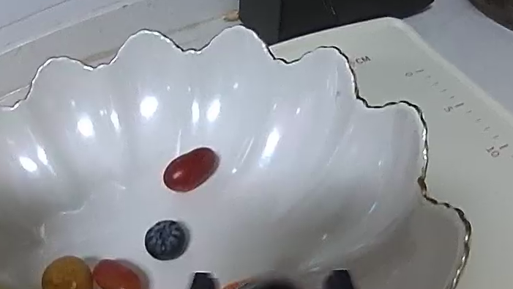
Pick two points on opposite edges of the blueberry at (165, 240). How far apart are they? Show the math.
Real size ≈ 2.3 cm
Opposite edges: (144, 240), (189, 240)
Apparent size = 189 − 144 = 45 px
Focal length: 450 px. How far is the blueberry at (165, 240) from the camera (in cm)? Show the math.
Distance from the camera = focal length × real size / apparent size = 450 × 2.3 / 45 = 23.0 cm
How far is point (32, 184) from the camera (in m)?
0.257
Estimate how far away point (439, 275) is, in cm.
14.1
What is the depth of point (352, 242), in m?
0.204
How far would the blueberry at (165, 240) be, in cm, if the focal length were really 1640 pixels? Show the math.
Distance from the camera = focal length × real size / apparent size = 1640 × 2.3 / 45 = 83.8 cm
